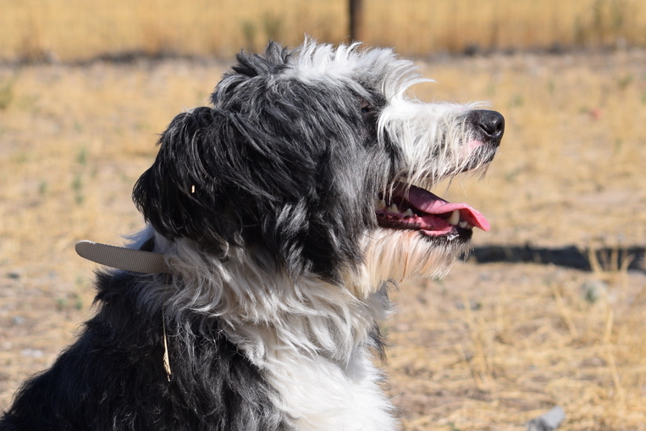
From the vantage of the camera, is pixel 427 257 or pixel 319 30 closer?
pixel 427 257

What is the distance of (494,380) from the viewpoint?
149 inches

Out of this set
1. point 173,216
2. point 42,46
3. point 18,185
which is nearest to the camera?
point 173,216

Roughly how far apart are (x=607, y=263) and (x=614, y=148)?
3.30m

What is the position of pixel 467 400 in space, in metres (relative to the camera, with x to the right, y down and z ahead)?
(0.68, 0.87, 3.61)

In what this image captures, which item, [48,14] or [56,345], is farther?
[48,14]

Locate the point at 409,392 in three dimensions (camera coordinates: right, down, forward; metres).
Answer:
(0.42, 0.85, 3.72)

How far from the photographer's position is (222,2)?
15.7 m

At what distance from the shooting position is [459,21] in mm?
14279

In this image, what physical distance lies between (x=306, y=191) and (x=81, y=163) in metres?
6.02

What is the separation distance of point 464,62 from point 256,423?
38.5ft

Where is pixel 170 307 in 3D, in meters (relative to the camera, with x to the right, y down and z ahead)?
(-0.39, 0.24, 1.99)

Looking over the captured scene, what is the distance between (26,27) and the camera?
13.3m

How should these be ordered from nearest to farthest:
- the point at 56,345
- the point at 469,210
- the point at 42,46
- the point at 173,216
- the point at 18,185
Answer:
1. the point at 173,216
2. the point at 469,210
3. the point at 56,345
4. the point at 18,185
5. the point at 42,46

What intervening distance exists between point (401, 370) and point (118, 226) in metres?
2.85

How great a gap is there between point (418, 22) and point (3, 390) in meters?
11.9

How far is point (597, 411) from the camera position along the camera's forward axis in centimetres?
337

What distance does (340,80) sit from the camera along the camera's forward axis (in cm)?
211

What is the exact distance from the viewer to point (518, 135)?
8845mm

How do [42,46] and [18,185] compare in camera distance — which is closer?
[18,185]

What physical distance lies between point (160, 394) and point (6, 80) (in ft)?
33.0

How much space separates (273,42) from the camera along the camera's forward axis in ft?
7.25

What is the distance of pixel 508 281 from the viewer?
16.2 feet
